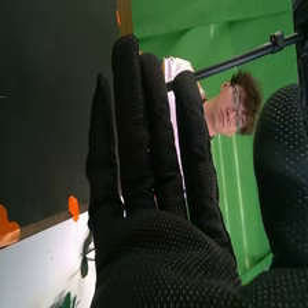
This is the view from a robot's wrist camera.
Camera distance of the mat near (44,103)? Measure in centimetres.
I'd say 17.9 centimetres.
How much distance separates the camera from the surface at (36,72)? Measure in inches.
Around 6.8 inches.
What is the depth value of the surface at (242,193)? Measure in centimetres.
Depth: 120.3 centimetres.
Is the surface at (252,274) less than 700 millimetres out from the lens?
no
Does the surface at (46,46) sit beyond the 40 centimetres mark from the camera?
no
